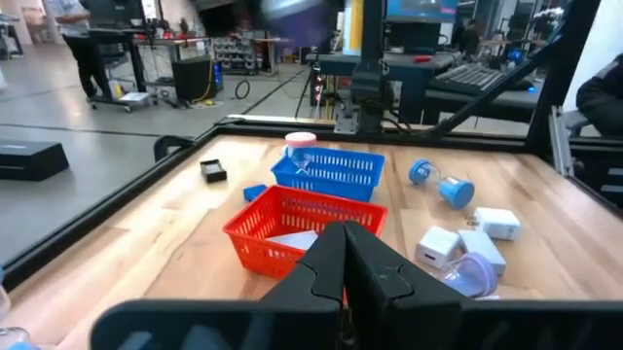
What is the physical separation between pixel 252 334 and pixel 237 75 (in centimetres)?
603.1

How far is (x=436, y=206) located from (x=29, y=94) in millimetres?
5951

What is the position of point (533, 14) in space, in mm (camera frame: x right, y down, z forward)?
(2993, -2236, 4247)

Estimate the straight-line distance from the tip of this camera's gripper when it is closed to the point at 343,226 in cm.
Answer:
1.1

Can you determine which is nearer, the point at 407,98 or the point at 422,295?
the point at 422,295

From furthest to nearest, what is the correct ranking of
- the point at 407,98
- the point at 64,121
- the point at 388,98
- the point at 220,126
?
1. the point at 64,121
2. the point at 407,98
3. the point at 220,126
4. the point at 388,98

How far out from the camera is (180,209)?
1.503 feet

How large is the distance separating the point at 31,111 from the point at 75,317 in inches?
193.99

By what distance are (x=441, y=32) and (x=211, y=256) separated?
129.3 centimetres

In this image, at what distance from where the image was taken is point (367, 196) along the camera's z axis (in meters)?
0.44

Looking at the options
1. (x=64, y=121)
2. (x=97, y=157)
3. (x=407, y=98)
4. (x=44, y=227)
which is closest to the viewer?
(x=407, y=98)

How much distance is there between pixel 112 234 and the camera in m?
0.40

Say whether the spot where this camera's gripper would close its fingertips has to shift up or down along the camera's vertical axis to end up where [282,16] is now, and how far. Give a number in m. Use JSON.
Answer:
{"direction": "up", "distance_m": 0.135}

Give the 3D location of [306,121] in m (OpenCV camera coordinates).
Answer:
(-0.022, -0.151, 0.836)

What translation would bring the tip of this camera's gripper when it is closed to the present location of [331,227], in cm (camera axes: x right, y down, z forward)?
(-0.5, -0.4, -1.1)

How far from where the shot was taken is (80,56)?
3780 mm

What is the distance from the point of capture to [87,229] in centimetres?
39.9

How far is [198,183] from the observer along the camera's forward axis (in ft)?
1.75

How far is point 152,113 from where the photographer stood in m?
3.94

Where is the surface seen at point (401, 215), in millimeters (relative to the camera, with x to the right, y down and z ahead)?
(126, 54, 454)

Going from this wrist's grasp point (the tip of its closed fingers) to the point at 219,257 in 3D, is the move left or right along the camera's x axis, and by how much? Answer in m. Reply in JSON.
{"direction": "left", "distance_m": 0.121}

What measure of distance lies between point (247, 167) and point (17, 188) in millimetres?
2557

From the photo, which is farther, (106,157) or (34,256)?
(106,157)

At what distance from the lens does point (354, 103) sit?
70.6 cm

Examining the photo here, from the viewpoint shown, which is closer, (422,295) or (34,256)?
(422,295)

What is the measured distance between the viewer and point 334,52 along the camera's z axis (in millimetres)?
1116

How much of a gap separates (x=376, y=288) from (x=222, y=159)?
1.939 ft
